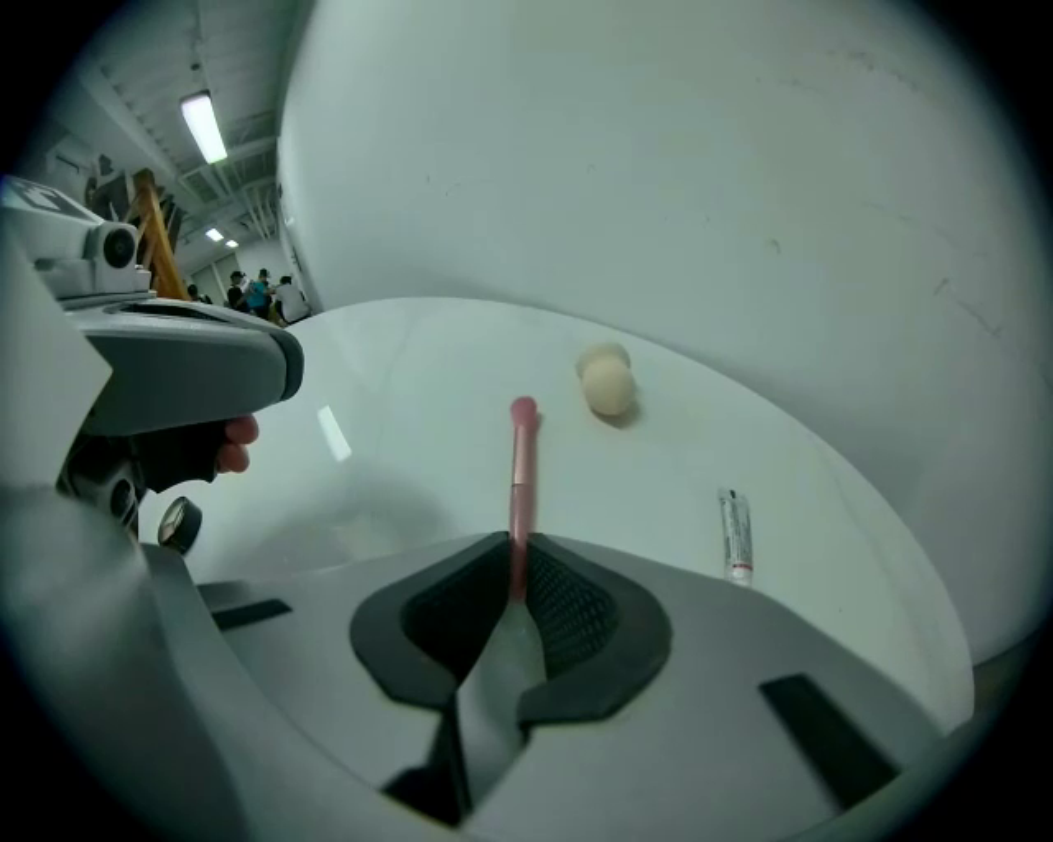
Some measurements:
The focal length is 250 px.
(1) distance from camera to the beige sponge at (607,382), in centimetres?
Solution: 15.8 centimetres
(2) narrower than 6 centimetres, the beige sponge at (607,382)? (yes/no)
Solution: yes
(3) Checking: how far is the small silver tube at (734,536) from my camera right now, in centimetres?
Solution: 10.5 centimetres
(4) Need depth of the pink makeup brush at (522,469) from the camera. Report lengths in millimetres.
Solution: 146 millimetres
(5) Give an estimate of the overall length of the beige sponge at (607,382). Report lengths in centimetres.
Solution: 5.2 centimetres
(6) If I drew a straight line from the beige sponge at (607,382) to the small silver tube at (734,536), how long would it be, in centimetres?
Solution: 12.1 centimetres
